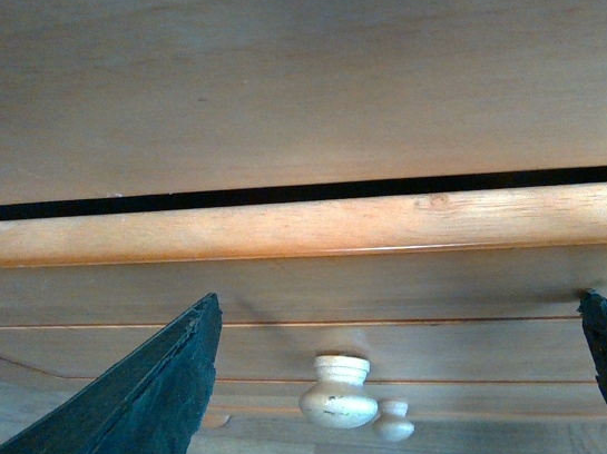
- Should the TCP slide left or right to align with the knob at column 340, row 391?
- Left, as far as I can tell.
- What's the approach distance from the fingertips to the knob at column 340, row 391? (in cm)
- Looks like 0.9 cm.
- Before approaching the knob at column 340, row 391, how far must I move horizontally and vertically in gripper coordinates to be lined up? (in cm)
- Shift 1.3 cm to the left and 4.3 cm down.
